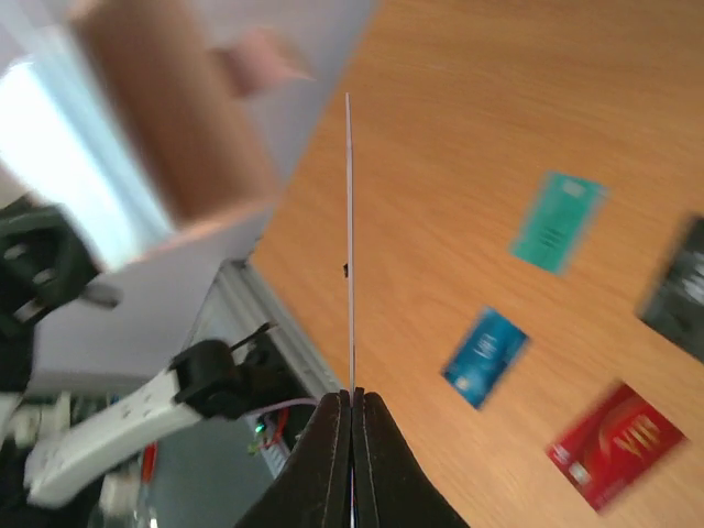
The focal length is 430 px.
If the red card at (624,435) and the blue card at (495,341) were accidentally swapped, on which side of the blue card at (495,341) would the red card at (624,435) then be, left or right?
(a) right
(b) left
b

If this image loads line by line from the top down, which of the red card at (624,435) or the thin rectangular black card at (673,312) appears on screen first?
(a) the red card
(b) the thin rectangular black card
b

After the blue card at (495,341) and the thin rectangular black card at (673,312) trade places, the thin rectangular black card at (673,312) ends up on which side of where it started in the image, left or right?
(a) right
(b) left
b

